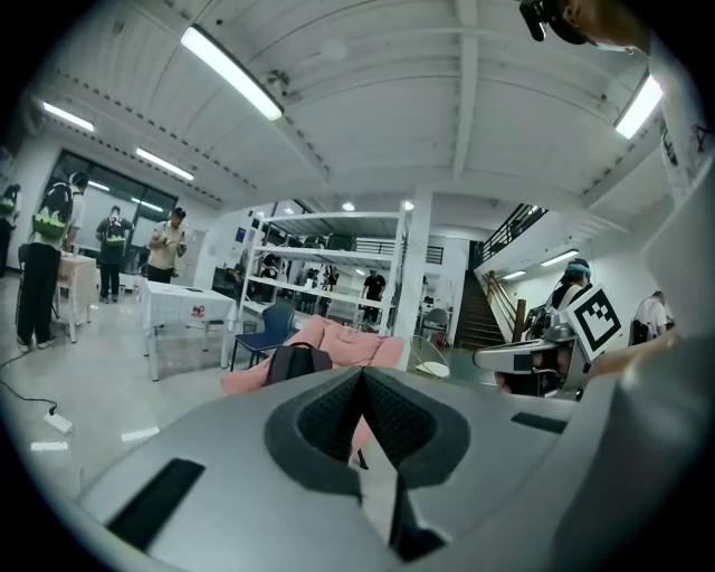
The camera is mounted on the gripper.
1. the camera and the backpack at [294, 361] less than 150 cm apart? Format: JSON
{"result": true}
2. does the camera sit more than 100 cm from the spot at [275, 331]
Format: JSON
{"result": true}
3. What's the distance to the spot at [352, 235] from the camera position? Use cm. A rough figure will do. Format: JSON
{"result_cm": 175}
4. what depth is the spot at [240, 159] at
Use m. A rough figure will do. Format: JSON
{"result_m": 2.12}
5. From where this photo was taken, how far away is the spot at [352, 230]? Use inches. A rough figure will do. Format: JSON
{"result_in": 85}
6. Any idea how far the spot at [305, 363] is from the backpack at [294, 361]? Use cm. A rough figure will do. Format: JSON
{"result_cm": 5}
